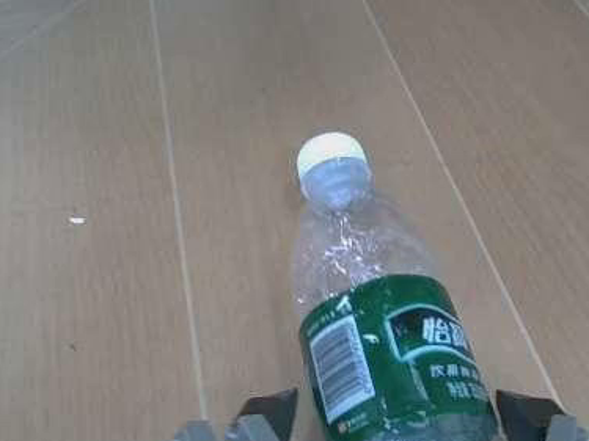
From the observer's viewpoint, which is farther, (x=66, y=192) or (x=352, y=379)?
(x=66, y=192)

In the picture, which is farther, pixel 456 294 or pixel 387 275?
pixel 456 294

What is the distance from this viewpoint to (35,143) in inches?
14.71

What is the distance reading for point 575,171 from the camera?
0.322 meters

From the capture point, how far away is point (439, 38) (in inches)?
15.98

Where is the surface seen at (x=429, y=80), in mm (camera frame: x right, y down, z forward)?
(83, -86, 379)

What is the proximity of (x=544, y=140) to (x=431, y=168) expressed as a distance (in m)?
0.069

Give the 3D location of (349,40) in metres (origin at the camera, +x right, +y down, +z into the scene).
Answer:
(0.037, -0.118, 0.412)

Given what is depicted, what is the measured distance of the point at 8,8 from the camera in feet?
1.529

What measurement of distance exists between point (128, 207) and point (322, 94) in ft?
0.435

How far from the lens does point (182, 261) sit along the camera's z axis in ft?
1.011

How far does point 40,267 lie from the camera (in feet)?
1.033

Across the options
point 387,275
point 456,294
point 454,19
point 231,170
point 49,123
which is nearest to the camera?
point 387,275

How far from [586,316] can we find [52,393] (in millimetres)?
238

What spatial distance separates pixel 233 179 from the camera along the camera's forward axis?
341 mm

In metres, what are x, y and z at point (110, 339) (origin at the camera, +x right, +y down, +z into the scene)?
(-0.082, 0.054, 0.284)

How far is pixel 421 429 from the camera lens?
0.175 metres

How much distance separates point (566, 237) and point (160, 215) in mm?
206

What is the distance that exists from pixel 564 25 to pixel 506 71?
66 millimetres

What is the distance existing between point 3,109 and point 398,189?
0.243 m

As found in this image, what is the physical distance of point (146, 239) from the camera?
31.9cm

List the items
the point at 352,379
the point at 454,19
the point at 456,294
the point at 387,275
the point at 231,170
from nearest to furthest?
the point at 352,379 < the point at 387,275 < the point at 456,294 < the point at 231,170 < the point at 454,19

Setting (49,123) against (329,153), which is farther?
(49,123)
